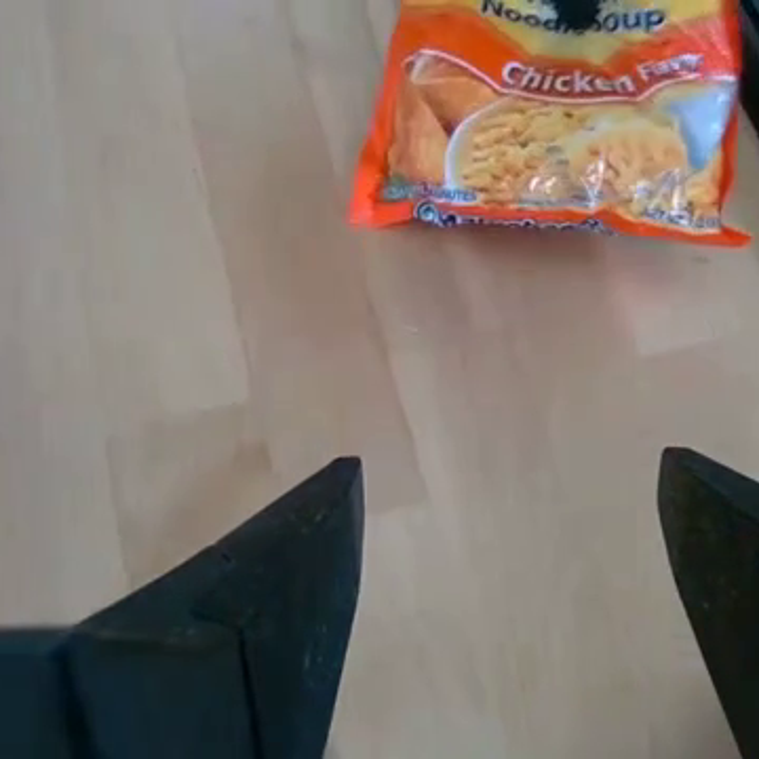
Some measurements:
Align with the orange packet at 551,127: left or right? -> Right
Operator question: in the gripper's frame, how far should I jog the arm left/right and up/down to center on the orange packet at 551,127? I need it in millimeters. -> Right 30 mm, then up 53 mm
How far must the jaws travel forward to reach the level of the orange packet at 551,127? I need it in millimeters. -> About 160 mm
